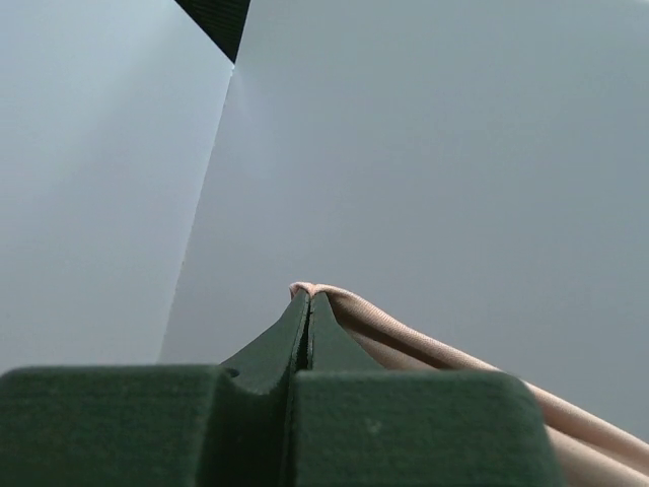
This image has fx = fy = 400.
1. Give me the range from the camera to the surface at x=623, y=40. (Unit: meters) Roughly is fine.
0.53 m.
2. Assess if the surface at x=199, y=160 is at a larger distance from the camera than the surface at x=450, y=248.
Yes.
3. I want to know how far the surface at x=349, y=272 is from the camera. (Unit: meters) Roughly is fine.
0.62 m.
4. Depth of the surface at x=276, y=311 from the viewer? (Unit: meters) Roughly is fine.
0.65 m.
